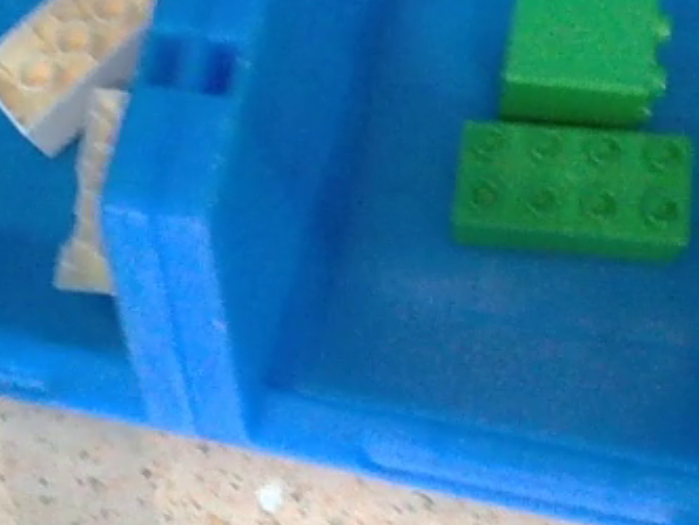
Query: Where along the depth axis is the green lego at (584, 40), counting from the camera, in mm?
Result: About 223 millimetres.
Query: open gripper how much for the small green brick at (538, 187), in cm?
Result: About 3.4 centimetres.
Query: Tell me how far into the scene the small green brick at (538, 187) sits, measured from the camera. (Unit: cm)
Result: About 22.8 centimetres.
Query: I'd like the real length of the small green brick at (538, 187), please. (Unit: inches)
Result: About 2.5 inches.
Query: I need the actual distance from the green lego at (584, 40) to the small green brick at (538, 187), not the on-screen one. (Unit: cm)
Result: About 4.1 centimetres.
